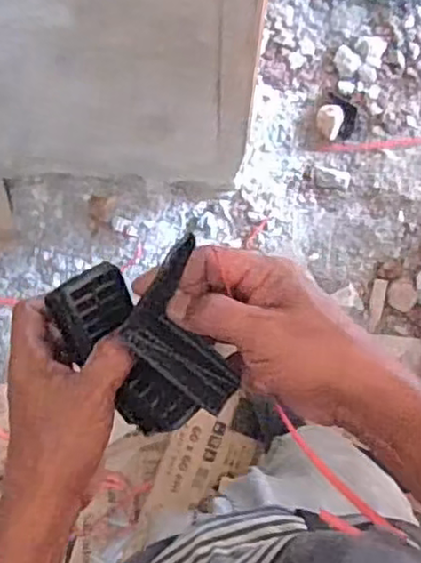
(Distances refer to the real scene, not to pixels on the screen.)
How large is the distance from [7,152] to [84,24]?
41.6 centimetres

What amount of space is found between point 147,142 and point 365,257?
0.502 meters

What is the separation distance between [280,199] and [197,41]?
564 millimetres

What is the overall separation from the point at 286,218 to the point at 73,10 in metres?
0.687

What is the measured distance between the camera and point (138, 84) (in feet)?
2.948

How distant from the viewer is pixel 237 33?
0.785m

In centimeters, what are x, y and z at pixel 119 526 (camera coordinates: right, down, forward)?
(-16.7, 45.2, 125.3)

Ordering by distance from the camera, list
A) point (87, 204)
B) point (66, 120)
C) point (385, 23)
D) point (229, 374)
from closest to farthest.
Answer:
point (229, 374) → point (66, 120) → point (87, 204) → point (385, 23)

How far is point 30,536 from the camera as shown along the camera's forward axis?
376 millimetres

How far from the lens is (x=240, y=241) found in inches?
51.96

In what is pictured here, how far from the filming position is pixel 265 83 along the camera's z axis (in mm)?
1360

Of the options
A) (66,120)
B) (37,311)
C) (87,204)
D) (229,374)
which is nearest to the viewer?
(229,374)

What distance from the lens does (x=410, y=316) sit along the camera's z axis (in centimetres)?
132.4

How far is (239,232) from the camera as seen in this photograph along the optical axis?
132.1 centimetres

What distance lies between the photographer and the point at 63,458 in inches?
15.09

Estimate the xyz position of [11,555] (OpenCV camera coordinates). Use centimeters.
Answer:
(-10.7, 14.9, 37.3)

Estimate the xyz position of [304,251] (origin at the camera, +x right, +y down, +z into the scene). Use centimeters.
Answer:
(18.6, -5.9, 133.3)

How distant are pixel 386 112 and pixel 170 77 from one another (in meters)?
0.649

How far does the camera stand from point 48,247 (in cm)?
130.2

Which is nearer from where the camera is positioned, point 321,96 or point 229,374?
point 229,374

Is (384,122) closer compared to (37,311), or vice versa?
(37,311)

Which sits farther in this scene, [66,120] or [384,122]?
[384,122]

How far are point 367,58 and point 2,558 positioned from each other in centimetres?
124.6
